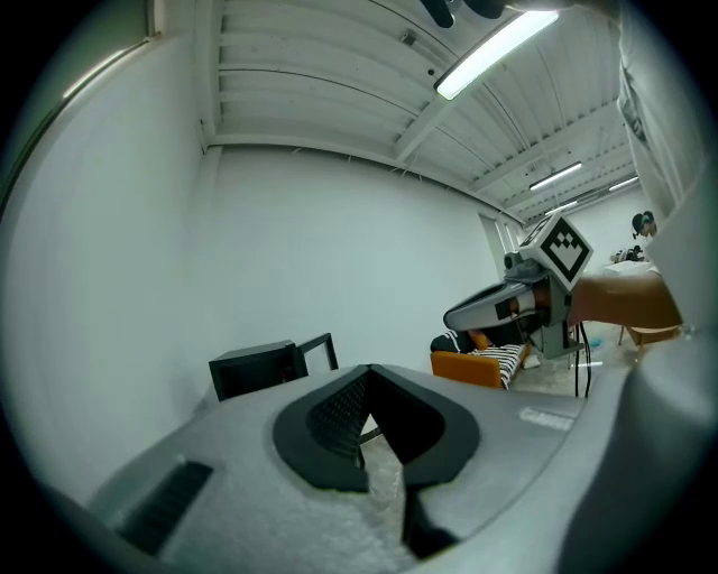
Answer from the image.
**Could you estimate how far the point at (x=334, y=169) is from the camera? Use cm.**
About 149.0 centimeters

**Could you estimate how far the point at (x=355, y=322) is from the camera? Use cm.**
About 130.1 centimeters

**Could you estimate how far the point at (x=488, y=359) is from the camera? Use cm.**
About 105.9 centimeters

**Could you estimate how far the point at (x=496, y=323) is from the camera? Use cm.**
About 16.0 centimeters

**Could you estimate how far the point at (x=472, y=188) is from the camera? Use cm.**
About 250.9 centimeters

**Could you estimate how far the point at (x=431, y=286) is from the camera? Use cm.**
About 176.1 centimeters

